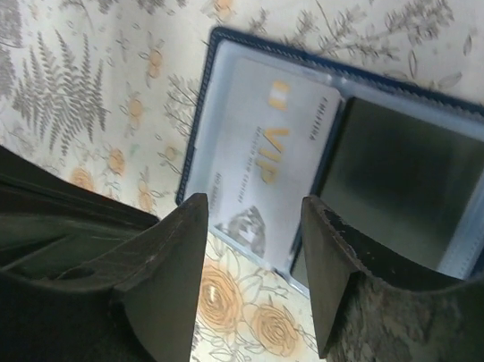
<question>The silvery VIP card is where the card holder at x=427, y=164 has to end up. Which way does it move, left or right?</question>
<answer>Left.</answer>
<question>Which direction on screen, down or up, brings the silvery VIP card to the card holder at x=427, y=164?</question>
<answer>Down.</answer>
